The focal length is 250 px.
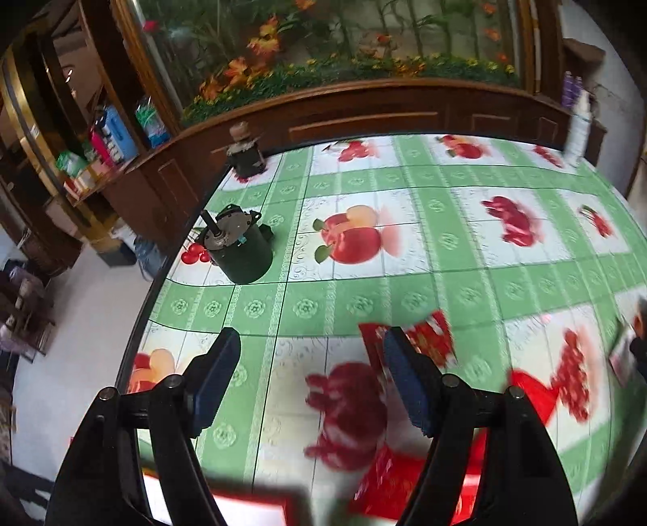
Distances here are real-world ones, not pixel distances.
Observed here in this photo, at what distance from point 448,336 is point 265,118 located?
1068 millimetres

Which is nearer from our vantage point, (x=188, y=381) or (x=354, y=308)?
(x=188, y=381)

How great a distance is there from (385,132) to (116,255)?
2.045m

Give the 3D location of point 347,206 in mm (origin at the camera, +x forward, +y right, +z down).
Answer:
(299, 45, -72)

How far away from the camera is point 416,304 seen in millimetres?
199

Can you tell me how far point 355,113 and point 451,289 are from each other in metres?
0.958

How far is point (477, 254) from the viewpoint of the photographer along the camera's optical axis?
21.1cm

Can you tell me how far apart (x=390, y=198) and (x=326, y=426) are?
0.257m

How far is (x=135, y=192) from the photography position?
1.052 meters

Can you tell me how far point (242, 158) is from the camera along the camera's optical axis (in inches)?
14.96

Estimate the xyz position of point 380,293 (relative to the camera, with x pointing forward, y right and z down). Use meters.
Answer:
(0.214, 0.061, 0.026)

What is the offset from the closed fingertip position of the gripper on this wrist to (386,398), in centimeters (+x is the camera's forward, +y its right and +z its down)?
(2.8, 5.5, 6.3)

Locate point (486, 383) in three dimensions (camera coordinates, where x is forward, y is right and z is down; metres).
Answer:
(0.140, 0.134, 0.091)

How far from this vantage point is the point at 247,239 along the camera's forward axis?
0.228 m

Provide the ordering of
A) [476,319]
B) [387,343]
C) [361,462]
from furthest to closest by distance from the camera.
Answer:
1. [476,319]
2. [361,462]
3. [387,343]

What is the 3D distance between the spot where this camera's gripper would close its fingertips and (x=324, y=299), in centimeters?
9.5

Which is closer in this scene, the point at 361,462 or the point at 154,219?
the point at 361,462

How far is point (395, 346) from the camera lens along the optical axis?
96 millimetres

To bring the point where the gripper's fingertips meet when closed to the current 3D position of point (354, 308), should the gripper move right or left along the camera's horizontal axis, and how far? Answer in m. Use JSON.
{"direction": "right", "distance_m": 0.037}

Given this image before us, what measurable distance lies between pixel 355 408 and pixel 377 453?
4.0 centimetres

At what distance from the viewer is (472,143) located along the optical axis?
1.097ft

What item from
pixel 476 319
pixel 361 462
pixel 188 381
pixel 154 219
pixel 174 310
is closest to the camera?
pixel 188 381

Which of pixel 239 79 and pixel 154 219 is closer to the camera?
pixel 239 79

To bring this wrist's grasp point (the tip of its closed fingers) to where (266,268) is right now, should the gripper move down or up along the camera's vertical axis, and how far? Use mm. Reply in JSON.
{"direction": "up", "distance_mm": 31}

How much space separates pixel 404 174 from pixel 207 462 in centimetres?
40.2

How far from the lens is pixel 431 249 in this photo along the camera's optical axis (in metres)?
0.230

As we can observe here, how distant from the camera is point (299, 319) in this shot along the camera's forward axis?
218mm
